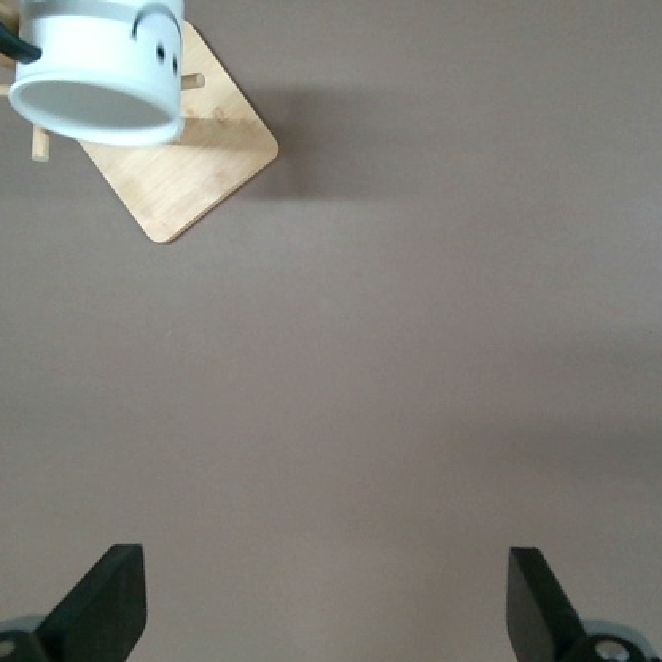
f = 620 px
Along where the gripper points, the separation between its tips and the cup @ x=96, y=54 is 169 millimetres.
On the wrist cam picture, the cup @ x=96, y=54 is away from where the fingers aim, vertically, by 199 millimetres up.
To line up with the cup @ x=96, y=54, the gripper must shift left.
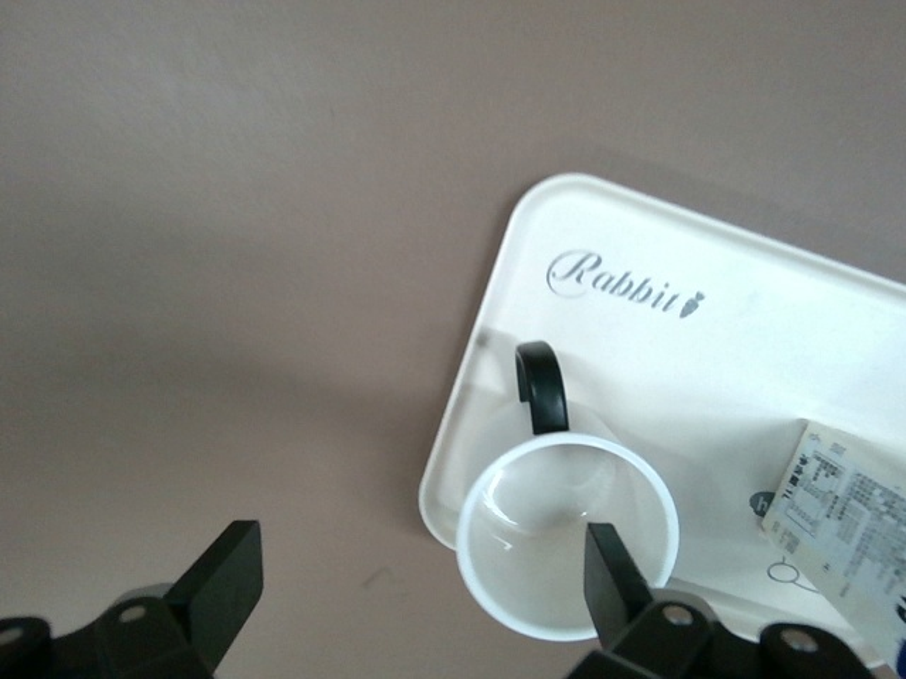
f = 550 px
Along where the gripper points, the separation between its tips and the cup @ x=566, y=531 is 151 millimetres.
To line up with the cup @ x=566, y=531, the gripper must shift right.
